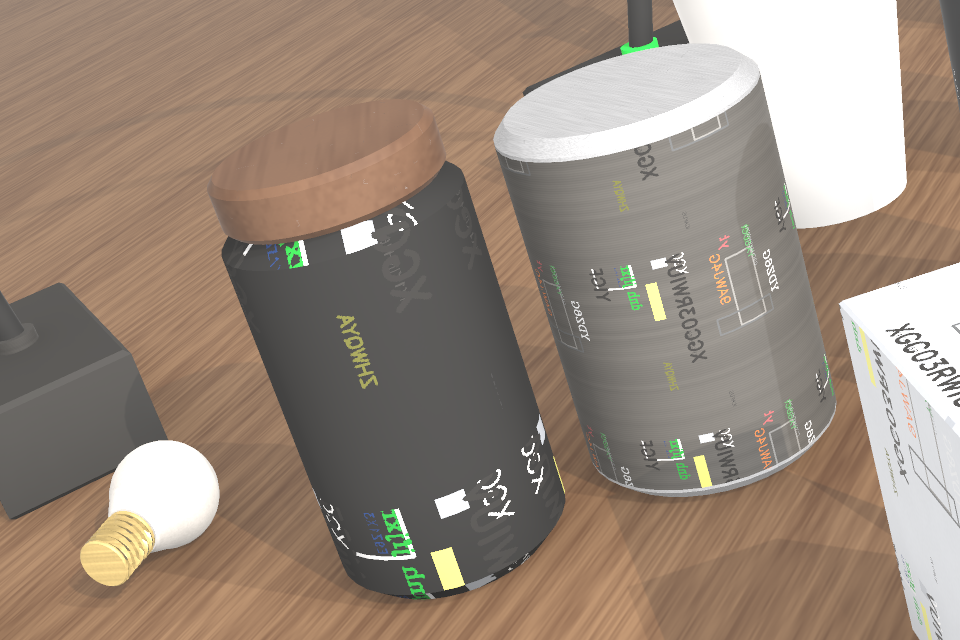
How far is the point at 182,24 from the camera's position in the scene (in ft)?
4.508

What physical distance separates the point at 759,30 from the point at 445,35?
20.36 inches

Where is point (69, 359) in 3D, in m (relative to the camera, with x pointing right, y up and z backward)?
(-0.148, -0.014, -0.570)

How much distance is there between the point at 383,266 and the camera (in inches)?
15.33

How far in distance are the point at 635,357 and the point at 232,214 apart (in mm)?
113

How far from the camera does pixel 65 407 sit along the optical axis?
0.557m

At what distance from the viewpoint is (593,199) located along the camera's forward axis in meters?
0.404

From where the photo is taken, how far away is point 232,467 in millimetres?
547

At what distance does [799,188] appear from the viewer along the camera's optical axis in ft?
1.891

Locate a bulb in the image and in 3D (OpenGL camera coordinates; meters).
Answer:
[151, 509], at (-0.100, -0.058, -0.482)

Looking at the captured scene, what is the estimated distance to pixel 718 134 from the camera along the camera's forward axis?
400 millimetres

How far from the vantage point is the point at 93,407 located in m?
0.561

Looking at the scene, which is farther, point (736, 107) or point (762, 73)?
point (762, 73)

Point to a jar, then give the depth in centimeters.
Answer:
[389,347], 39.7 centimeters

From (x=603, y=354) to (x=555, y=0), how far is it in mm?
649

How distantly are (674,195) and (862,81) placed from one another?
0.607 feet

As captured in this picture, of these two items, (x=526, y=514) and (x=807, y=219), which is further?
(x=807, y=219)

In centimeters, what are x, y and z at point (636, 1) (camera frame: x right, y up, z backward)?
(6.7, 13.6, -67.4)
